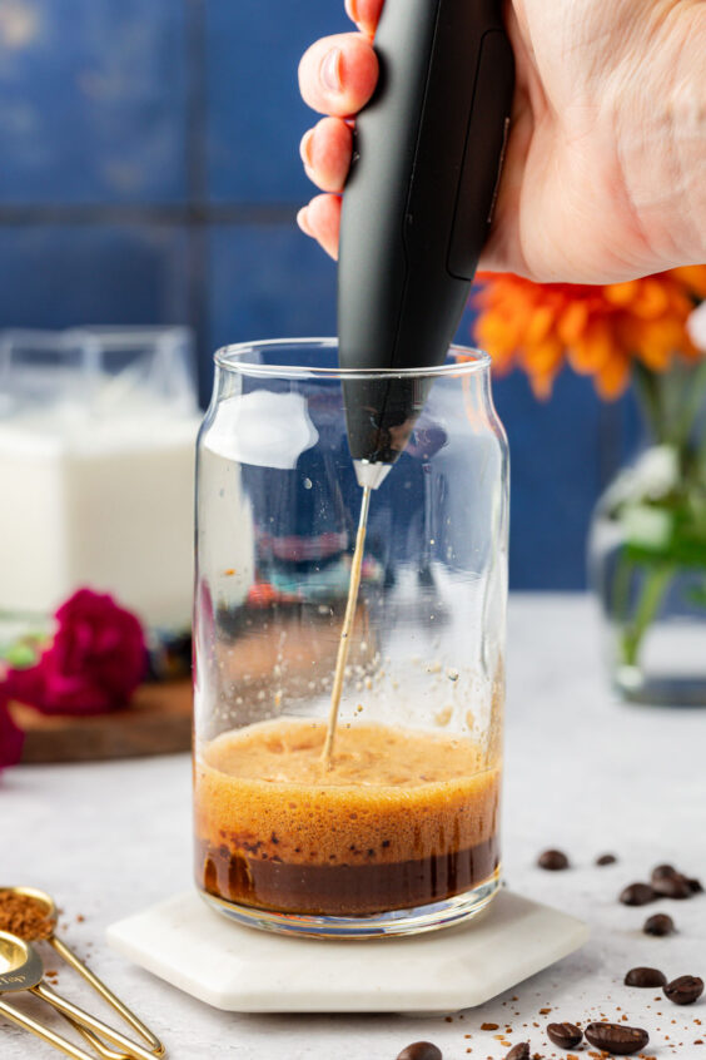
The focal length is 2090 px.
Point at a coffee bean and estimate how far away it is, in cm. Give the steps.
Position in the image: (617, 1038)
Endpoints: (586, 1034), (647, 1041)
Span in the image = √((647 − 586)² + (1041 − 1034)²) = 61 px
Actual span ≈ 1.4 cm
Distance = focal length × actual span ÷ span in the image = 2090 × 1.4 ÷ 61 = 48.0 cm
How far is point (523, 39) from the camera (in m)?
0.528
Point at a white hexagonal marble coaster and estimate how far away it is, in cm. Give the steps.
Position in the image: (344, 961)
Endpoints: (123, 954), (585, 939)
Span in the image = √((585 − 123)² + (954 − 939)²) = 462 px
Actual span ≈ 10.6 cm
Distance = focal length × actual span ÷ span in the image = 2090 × 10.6 ÷ 462 = 48.0 cm
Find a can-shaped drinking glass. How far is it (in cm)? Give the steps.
Position in the image: (394, 670)
Endpoints: (329, 340), (349, 936)
Span in the image = √((349 − 329)² + (936 − 340)²) = 596 px
Actual span ≈ 14.1 cm
Distance = focal length × actual span ÷ span in the image = 2090 × 14.1 ÷ 596 = 49.4 cm
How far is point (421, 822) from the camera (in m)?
0.483
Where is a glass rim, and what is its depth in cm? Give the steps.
Position in the image: (294, 370)
Endpoints: (214, 357), (490, 365)
Span in the image = √((490 − 214)² + (365 − 357)²) = 276 px
Actual span ≈ 6.6 cm
Distance = focal length × actual span ÷ span in the image = 2090 × 6.6 ÷ 276 = 50.0 cm
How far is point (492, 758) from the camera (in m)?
0.505
